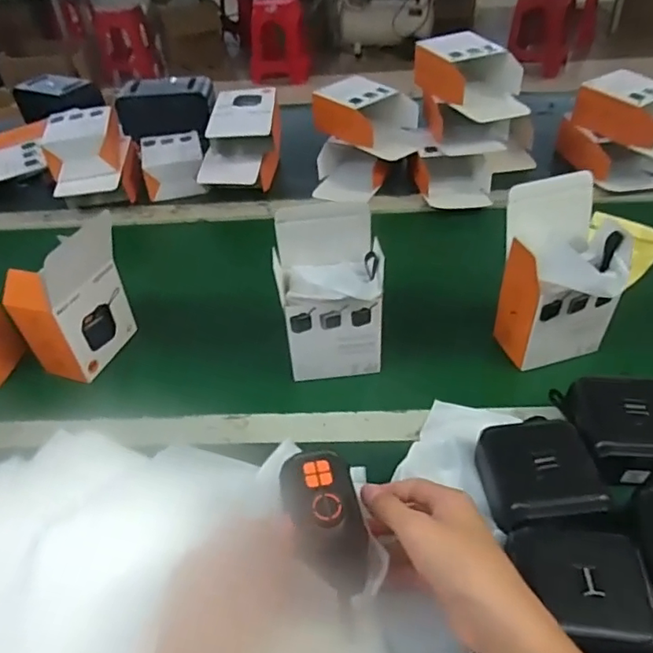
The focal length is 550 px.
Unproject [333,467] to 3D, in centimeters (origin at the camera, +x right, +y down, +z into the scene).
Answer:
(0.5, 10.8, 42.2)

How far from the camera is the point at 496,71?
832 mm

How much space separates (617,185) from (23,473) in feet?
3.012

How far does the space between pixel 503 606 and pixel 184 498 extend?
0.964 feet

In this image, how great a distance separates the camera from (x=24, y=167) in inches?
37.25

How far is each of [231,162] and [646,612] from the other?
80.1 centimetres

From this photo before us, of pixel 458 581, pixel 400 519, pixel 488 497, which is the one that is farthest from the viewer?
pixel 488 497

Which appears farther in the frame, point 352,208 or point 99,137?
point 99,137

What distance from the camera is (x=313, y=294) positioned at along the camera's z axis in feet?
1.814

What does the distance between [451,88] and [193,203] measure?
455 millimetres

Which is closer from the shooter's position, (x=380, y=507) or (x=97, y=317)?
(x=380, y=507)

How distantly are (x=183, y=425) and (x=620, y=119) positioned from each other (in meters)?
0.776

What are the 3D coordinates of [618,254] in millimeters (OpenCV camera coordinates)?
(295, -73, 554)

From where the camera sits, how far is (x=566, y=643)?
0.314 m

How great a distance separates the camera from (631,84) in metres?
0.851

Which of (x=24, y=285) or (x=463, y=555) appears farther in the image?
(x=24, y=285)

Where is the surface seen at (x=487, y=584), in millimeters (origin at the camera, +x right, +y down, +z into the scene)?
(99, 159, 339)

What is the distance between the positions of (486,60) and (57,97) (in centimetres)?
81.9

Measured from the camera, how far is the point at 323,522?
1.236 ft

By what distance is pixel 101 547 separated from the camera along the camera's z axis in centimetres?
47.4

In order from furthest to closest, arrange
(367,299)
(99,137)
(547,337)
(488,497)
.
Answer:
(99,137) > (547,337) > (367,299) > (488,497)

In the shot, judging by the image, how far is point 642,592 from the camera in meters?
0.380

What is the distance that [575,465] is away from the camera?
472 mm
